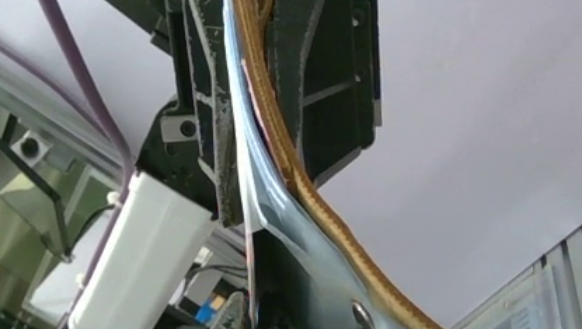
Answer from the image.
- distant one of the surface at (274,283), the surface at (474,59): surface at (474,59)
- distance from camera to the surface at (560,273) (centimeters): 65
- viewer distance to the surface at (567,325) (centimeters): 58
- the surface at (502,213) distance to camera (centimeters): 68
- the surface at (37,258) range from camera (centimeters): 437
